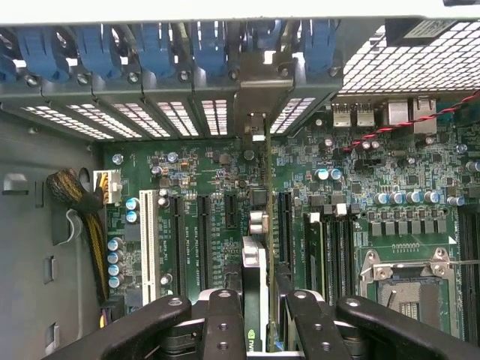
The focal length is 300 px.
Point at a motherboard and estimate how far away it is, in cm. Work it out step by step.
Position in the image: (367, 217)
Edge pixels: (107, 223), (461, 223)
Size in the image = 461 − 107 = 354 px
Physical size ≈ 27.6 cm
Distance = focal length × physical size ÷ size in the image = 300 × 27.6 ÷ 354 = 23.4 cm
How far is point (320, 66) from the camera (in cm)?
11.4
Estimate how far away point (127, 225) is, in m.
0.22
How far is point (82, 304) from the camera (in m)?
0.20
